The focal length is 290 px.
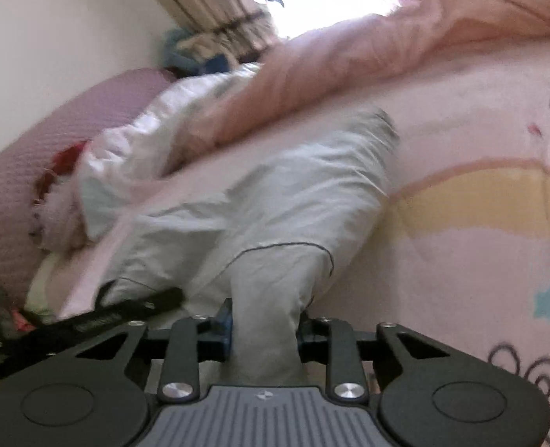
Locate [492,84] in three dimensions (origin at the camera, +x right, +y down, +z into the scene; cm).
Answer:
(35.1, -22.8, 33.8)

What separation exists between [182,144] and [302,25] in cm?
237.2

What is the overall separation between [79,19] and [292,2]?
6.440 ft

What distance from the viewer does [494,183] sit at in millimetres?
217

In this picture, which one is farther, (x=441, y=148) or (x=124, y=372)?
(x=441, y=148)

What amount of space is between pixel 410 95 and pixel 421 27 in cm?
32.0

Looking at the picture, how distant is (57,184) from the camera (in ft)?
2.88

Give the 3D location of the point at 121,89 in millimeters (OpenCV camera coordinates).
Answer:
(-992, -896, 1609)

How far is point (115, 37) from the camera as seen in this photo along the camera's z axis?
1.73 meters

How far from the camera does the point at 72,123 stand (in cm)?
122.8

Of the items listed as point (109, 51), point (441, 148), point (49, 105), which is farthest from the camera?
point (109, 51)

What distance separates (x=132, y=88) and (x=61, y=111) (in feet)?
1.84

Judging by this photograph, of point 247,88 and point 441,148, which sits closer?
point 441,148

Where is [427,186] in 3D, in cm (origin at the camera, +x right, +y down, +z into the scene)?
(15.0, -3.8, 26.3)

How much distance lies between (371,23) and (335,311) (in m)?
0.74

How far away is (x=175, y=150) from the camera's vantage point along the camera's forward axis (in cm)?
81.4

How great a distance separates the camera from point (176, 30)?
215.1 cm

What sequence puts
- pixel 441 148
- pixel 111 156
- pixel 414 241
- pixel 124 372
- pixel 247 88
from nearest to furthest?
pixel 124 372, pixel 414 241, pixel 441 148, pixel 247 88, pixel 111 156

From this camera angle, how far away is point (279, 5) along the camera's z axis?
88.41 inches

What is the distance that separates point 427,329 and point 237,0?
8.094 ft

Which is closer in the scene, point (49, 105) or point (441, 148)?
point (441, 148)

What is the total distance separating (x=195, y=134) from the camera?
0.80 meters

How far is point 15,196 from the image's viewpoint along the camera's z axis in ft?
2.78
